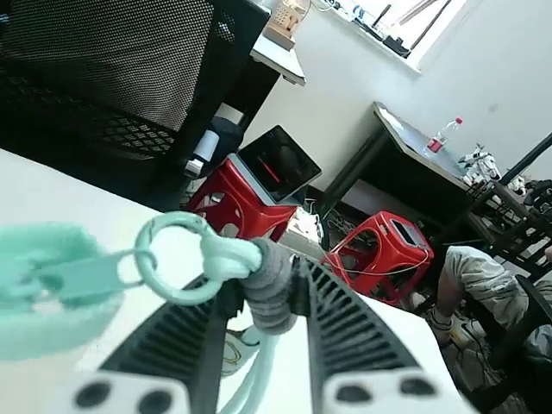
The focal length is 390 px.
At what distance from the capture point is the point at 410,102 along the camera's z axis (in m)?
2.264

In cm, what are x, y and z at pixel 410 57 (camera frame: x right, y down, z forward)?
(69.8, -83.2, 216.6)

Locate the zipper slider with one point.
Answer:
(73,276)

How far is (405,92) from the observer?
2239 millimetres

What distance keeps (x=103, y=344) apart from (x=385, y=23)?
219.3 centimetres

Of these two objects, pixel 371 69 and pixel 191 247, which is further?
pixel 371 69

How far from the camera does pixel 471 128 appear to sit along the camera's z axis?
2.351 metres

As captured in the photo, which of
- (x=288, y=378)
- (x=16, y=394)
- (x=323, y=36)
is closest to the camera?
(x=16, y=394)

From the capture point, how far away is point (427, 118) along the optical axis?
7.601 feet

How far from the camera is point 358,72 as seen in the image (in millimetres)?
2166

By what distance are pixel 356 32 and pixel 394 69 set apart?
1.005 ft

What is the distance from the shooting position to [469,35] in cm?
210.1

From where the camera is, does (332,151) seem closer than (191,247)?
No

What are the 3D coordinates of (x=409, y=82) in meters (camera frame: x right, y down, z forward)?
(0.704, -0.709, 2.212)

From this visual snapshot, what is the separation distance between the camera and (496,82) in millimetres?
2230

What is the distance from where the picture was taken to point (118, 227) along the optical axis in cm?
38.5

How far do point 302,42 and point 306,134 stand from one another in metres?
0.515

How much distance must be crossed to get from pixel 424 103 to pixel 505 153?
0.637 meters
